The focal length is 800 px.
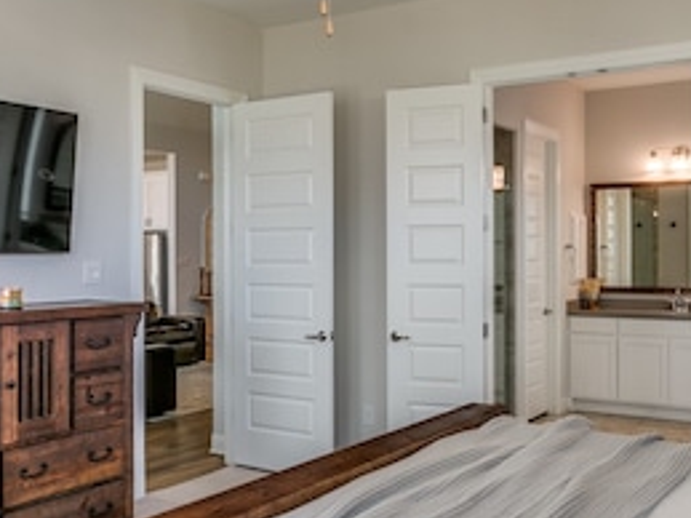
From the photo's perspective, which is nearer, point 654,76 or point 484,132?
point 484,132

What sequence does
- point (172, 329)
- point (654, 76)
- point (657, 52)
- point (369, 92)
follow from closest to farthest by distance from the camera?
point (657, 52)
point (369, 92)
point (654, 76)
point (172, 329)

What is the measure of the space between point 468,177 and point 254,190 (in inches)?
53.9

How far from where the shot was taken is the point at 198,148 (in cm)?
898

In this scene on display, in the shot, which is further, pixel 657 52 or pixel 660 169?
pixel 660 169

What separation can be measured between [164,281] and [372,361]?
15.7ft

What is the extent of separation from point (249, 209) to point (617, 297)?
365cm

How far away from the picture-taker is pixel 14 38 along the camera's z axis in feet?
12.6

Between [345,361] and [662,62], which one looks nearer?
[662,62]

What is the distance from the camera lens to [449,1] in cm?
462

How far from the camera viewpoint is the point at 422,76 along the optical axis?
15.5 feet

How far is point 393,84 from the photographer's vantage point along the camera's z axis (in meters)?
4.82

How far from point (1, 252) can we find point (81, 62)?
109 centimetres

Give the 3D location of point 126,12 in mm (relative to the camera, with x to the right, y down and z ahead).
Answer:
(-1171, -1330, 4362)

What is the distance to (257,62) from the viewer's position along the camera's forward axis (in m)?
5.26

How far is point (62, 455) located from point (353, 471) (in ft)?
5.62

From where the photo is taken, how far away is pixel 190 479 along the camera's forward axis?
15.5 feet

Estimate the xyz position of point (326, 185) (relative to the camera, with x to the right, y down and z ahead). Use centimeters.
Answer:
(-10, -43, 469)

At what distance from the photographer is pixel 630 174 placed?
6.97 metres

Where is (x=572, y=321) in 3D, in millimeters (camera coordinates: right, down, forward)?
(1880, 517, 6517)

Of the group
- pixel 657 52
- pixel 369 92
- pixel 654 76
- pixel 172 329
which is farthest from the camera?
pixel 172 329

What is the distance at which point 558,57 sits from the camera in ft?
13.9

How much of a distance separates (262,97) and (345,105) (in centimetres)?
63
